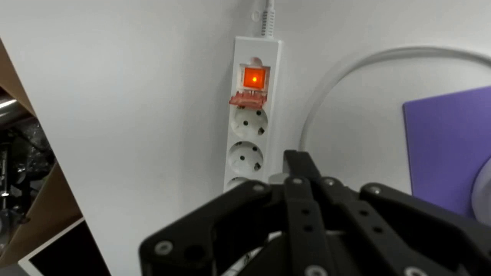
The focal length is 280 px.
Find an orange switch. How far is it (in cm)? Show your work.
Location: (254, 74)
Edge pixels: (244, 77), (264, 79)
Apparent span = √((264 − 244)² + (79 − 77)²) = 20 px
Real span ≈ 2.1 cm
Depth = focal length × real span ÷ apparent span = 280 × 2.1 ÷ 20 = 29.4 cm
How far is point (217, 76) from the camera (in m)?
0.329
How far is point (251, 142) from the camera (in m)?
0.311
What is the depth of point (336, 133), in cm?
31.7
